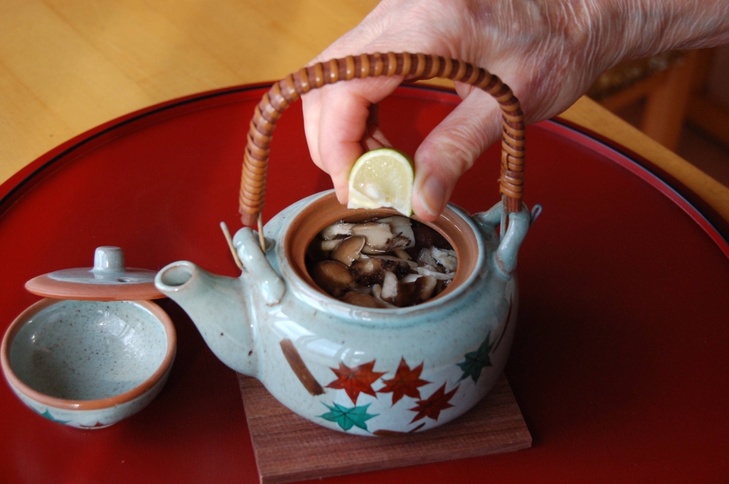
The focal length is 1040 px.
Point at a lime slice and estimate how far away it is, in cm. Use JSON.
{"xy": [382, 181], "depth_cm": 46.1}
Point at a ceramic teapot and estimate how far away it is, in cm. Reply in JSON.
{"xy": [359, 338], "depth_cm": 44.1}
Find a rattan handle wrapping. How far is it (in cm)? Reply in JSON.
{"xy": [375, 70], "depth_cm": 41.2}
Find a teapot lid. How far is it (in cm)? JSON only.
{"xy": [98, 281], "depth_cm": 48.7}
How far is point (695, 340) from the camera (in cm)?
54.7
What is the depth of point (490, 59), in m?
0.505
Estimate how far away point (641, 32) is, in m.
0.553
